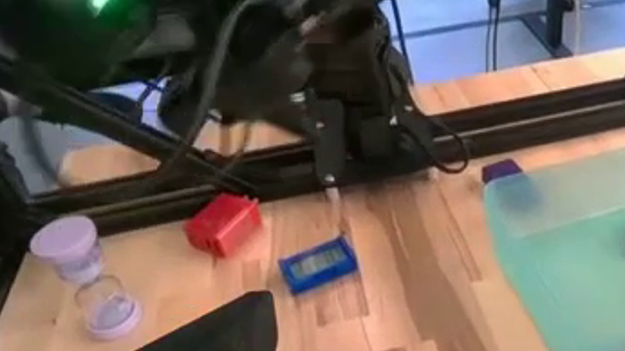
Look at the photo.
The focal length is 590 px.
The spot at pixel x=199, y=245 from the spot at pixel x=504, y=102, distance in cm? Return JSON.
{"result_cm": 38.0}
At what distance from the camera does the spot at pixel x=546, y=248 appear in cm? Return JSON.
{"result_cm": 49.8}
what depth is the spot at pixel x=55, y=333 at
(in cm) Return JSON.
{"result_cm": 54.0}
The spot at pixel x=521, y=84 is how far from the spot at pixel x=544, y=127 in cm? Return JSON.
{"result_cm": 11.8}
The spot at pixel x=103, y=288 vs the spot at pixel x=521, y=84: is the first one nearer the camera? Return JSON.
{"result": true}
